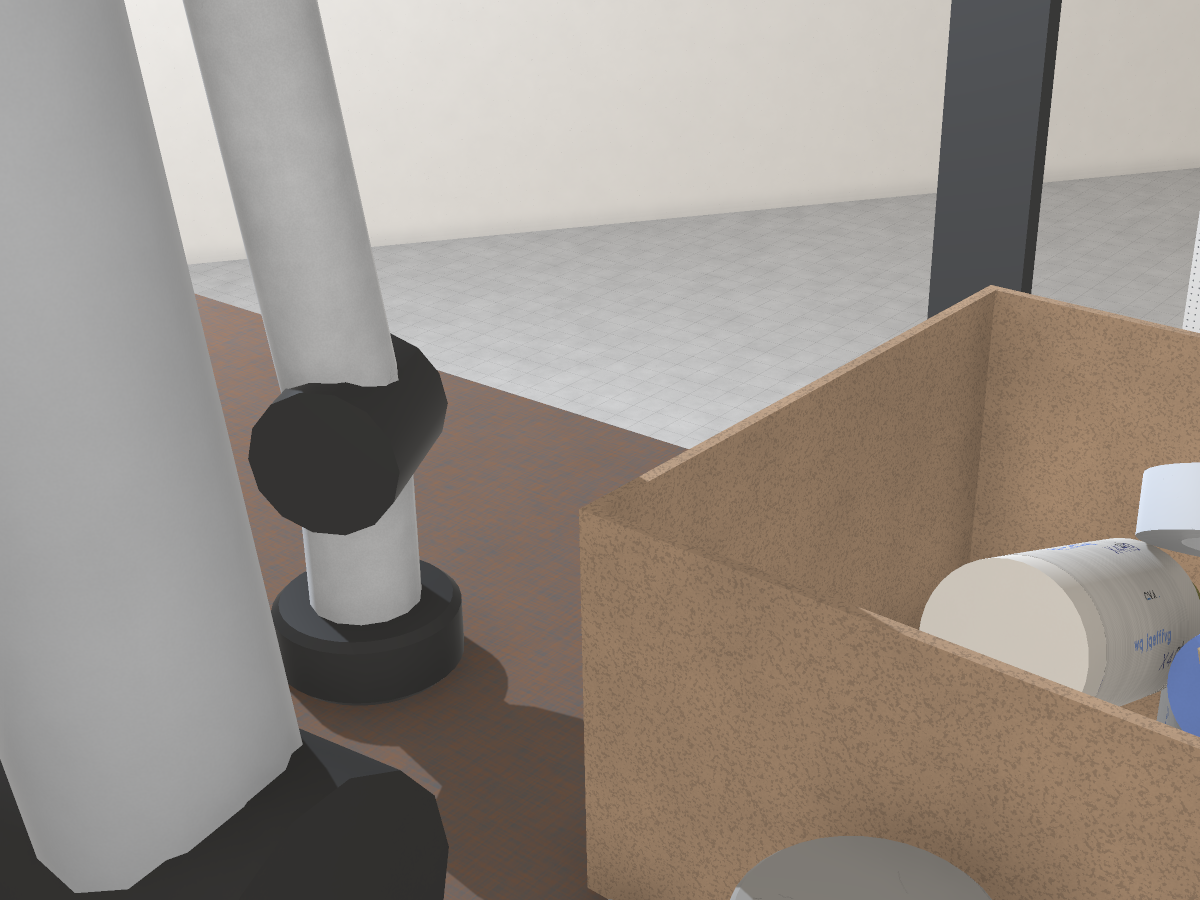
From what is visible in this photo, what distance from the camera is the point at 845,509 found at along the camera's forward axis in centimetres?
71.7

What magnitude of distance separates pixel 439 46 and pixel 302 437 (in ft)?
8.98

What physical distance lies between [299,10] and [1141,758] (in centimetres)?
43.2

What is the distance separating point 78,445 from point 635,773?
0.30m

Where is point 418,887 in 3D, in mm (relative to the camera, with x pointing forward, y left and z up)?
(474, 53, -128)

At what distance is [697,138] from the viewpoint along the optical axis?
11.628 feet

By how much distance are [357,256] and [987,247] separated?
1.41 m

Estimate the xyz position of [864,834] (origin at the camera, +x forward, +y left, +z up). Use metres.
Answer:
(0.536, -0.087, -0.127)

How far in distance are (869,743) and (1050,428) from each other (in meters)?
0.31

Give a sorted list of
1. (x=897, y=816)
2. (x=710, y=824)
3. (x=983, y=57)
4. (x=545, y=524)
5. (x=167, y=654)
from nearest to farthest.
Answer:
(x=167, y=654), (x=897, y=816), (x=710, y=824), (x=545, y=524), (x=983, y=57)

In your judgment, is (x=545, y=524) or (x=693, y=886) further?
(x=545, y=524)

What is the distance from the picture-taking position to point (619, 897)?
0.64 metres

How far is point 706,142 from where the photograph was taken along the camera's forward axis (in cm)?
355.3

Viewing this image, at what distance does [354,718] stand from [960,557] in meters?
0.31

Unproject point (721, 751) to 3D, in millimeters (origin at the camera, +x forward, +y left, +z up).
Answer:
(569, -43, -106)

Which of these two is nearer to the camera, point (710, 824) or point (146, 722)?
point (146, 722)

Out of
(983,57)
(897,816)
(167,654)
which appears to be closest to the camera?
(167,654)

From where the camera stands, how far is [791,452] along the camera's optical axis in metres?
0.67

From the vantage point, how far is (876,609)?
76.8cm

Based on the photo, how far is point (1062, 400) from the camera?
769 millimetres

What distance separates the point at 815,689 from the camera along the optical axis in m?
0.53

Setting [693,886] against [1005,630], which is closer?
[1005,630]

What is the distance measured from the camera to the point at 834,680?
0.52 metres
